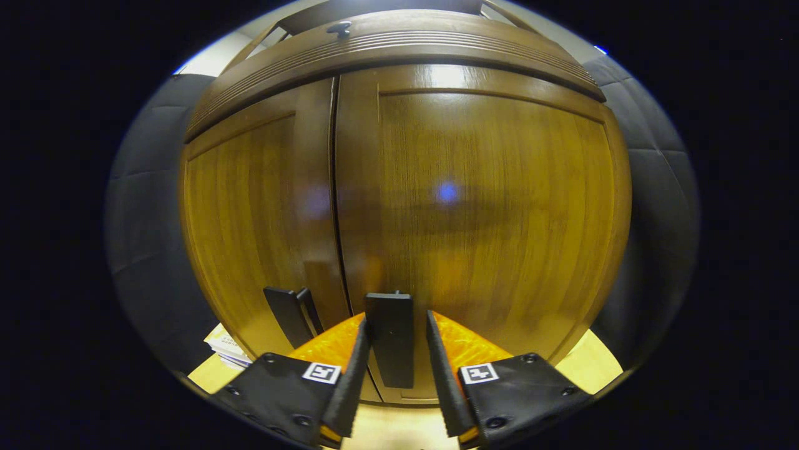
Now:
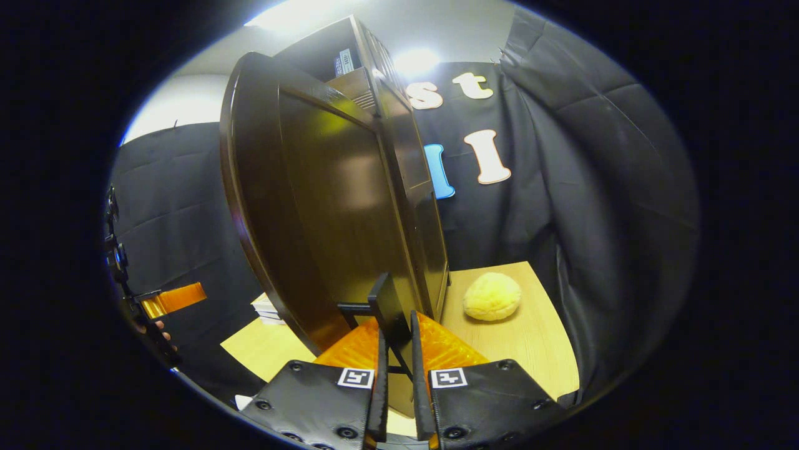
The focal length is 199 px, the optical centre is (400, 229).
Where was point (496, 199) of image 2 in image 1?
hidden
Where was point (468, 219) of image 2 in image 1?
hidden
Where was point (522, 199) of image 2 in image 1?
hidden
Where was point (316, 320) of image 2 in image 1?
on the gripper
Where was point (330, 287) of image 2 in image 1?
moved
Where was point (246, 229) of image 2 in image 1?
moved
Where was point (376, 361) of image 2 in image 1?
on the gripper
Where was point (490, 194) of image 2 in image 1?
hidden
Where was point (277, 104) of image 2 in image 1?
moved
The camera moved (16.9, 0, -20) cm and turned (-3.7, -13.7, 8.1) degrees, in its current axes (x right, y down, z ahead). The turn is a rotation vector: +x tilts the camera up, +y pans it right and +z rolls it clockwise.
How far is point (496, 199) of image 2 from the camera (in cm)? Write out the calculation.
Same point in image 1: hidden, so can't triangulate
Depth ≈ 58.3 cm
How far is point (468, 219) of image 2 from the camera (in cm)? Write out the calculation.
Same point in image 1: hidden, so can't triangulate
Depth ≈ 63.8 cm
